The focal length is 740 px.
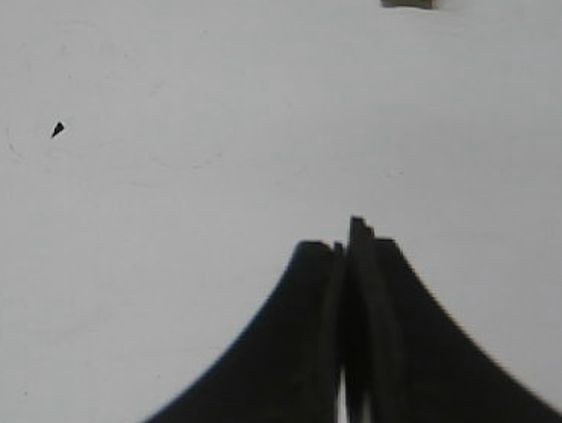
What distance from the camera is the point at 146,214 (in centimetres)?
36.8

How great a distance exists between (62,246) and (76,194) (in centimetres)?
2.8

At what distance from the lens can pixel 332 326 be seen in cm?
9.6

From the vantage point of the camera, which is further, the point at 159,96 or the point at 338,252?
the point at 159,96

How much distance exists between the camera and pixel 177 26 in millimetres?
434

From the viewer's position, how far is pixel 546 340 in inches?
12.93

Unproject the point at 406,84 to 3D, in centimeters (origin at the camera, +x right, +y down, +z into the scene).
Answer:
(7.0, -7.1, 40.7)

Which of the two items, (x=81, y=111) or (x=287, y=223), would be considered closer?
(x=287, y=223)

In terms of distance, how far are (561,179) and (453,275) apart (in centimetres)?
8.2

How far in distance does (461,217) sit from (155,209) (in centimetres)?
14.9

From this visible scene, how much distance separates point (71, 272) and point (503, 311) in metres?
0.20

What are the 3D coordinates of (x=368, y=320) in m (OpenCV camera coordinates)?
(0.011, 0.014, 0.097)

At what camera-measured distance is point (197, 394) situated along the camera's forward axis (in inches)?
3.11

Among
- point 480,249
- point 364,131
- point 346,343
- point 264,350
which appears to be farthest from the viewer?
point 364,131

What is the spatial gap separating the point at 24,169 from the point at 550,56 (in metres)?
0.29

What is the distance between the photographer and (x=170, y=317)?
0.34m

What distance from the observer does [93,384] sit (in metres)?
0.33

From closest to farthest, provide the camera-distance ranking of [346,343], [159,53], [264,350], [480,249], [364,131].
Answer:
[264,350] → [346,343] → [480,249] → [364,131] → [159,53]

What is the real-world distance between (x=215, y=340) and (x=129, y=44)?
0.19 m

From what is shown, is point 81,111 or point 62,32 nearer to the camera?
point 81,111

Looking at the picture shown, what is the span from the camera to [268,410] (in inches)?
2.98

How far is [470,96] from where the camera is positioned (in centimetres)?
40.2

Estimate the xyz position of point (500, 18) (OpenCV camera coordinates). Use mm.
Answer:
(133, -116, 433)
